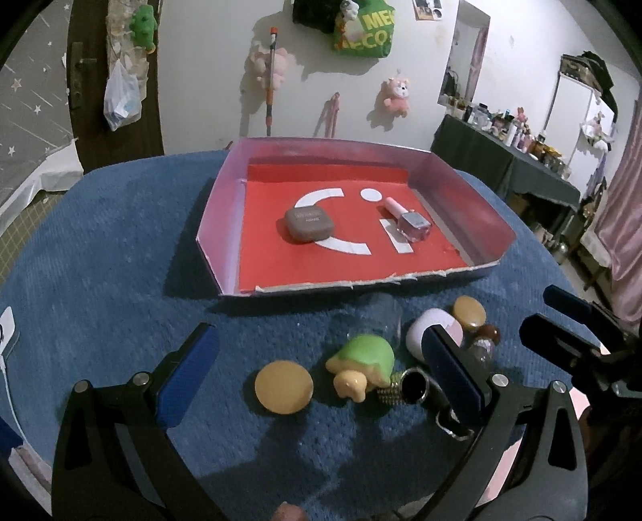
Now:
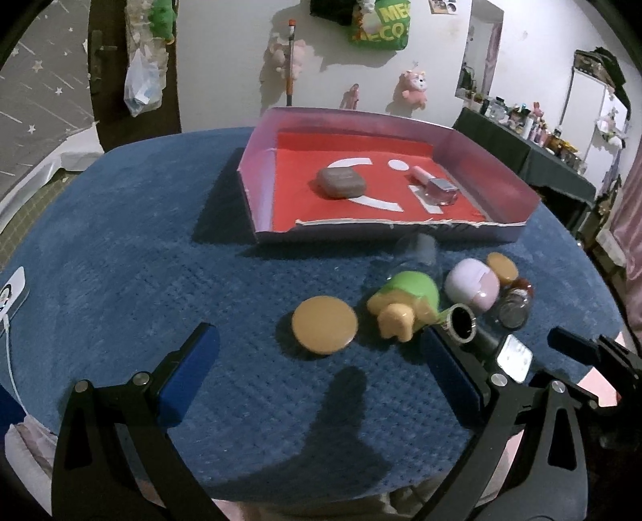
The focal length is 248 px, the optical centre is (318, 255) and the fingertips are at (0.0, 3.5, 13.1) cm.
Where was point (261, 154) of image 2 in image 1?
[229, 193]
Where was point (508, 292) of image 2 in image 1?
[473, 340]
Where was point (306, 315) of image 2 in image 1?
[267, 379]
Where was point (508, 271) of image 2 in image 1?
[475, 316]
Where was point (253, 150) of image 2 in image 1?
[217, 196]
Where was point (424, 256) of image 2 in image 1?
[381, 320]
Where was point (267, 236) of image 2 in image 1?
[231, 297]
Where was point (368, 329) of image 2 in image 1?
[326, 387]
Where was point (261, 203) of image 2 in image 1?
[226, 257]
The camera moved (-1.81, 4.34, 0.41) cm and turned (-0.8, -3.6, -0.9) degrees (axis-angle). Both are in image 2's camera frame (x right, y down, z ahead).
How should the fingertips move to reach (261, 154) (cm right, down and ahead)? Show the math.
Match in image 1: (229, 193)
Lens distortion: too large to triangulate
Depth by eye ≈ 26.4 cm
Right of the camera ≈ -6.5 cm
Down from the camera ≈ -11.7 cm
From the fingertips = (right, down, depth) - fingertips = (-6.5, -11.7, 26.4) - (0.0, 3.5, 13.1) = (-6.5, -15.2, 13.3) cm
Would closing now pinch that exact spot? no
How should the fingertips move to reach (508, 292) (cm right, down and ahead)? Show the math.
Match in image 1: (473, 340)
Lens distortion: too large to triangulate
Depth by eye ≈ 16.1 cm
Right of the camera ≈ 15.9 cm
Down from the camera ≈ 3.1 cm
From the fingertips = (right, down, depth) - fingertips = (15.9, 3.1, 16.1) - (0.0, 3.5, 13.1) = (15.9, -0.4, 3.0) cm
Would closing now pinch that exact spot? no
